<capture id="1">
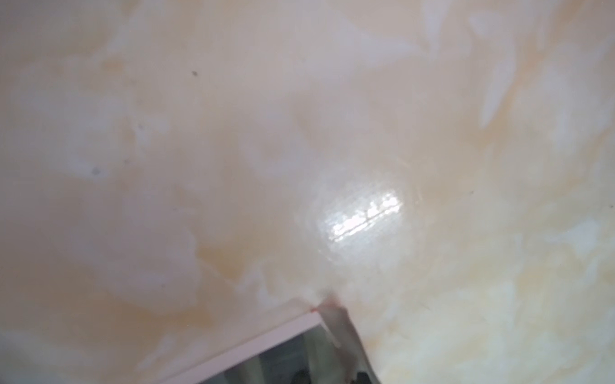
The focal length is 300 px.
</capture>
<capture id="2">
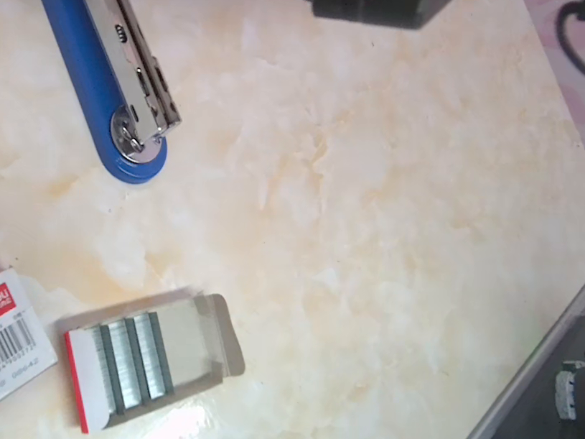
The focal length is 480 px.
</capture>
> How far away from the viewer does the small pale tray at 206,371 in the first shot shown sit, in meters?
0.085 m.
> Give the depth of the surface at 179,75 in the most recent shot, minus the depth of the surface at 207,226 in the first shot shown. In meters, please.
0.185 m.
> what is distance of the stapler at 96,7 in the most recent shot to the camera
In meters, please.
0.204 m.
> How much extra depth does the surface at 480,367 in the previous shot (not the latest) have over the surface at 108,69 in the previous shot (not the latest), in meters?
0.043 m.
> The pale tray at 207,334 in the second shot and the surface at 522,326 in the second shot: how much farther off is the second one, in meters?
0.229 m.
